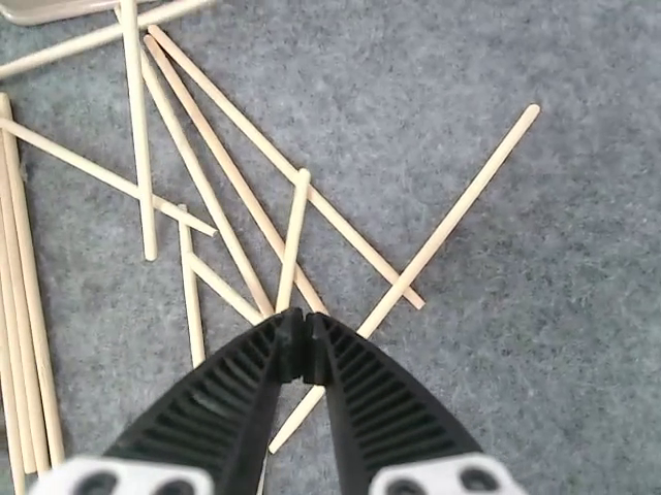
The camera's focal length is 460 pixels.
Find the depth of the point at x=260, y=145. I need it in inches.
8.8 inches.
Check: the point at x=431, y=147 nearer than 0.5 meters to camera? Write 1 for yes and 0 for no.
1
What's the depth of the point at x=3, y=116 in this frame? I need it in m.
0.236 meters.
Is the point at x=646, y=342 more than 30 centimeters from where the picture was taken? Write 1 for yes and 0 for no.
0
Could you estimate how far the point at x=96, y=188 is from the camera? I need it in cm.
23.2 centimeters.
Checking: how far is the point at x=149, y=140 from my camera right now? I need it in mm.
232 millimeters.
